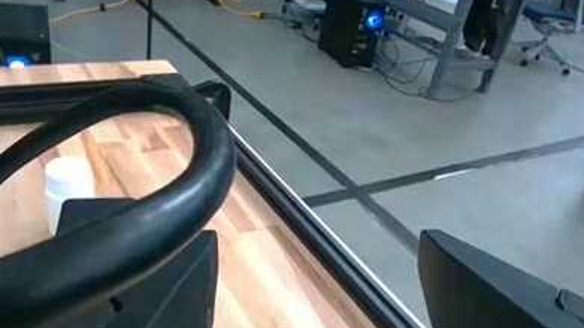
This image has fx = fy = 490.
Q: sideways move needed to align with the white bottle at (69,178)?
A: left by 19.0 cm
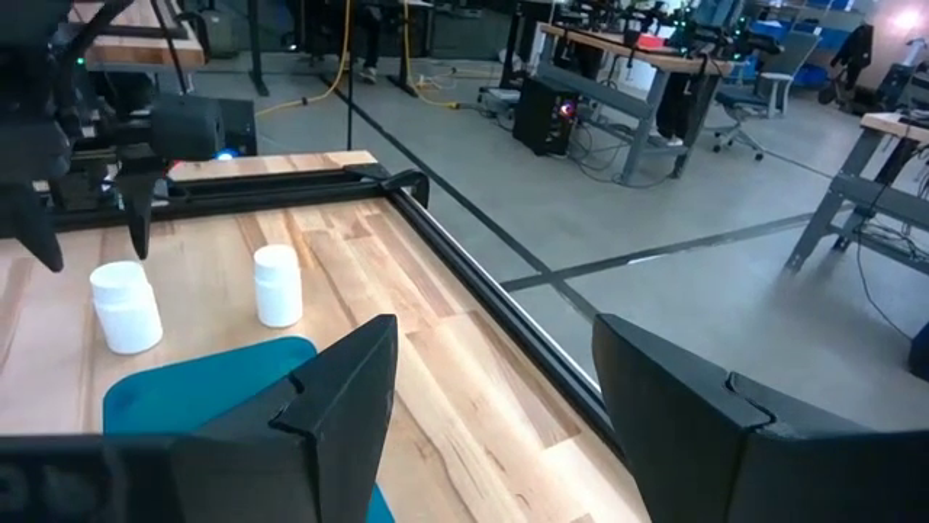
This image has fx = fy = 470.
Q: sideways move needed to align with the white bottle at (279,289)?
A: left by 17.4 cm
